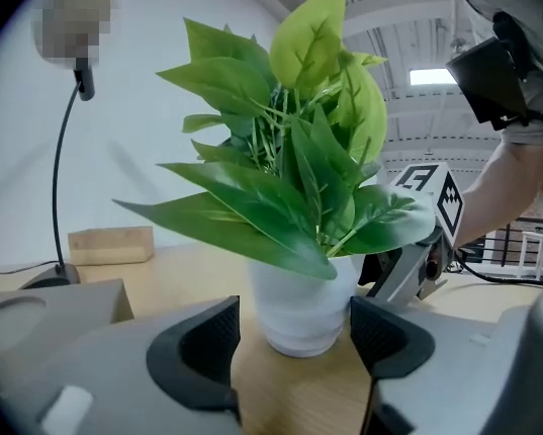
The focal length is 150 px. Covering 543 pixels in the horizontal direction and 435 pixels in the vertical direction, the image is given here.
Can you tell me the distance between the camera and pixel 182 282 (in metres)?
0.24

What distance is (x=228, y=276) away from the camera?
271 mm

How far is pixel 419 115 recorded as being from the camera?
6.167ft

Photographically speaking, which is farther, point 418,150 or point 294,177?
point 418,150

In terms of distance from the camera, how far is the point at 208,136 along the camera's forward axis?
58.3 cm

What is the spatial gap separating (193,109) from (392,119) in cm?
383.1

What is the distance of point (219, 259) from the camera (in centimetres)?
37.3

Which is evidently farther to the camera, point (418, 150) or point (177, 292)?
point (418, 150)

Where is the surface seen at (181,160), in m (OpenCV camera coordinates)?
(-0.333, -0.211, 0.520)

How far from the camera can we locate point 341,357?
0.292ft

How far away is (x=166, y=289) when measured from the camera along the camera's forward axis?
21.6 centimetres

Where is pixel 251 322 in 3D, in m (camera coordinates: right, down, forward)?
(-0.025, 0.115, 0.148)

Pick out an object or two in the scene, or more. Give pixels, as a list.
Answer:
- white pot (300,310)

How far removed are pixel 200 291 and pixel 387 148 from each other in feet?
17.96

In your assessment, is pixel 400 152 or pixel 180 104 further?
pixel 400 152

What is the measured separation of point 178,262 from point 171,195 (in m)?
0.28

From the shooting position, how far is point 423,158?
9.730ft

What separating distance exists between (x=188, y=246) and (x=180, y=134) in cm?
41.1
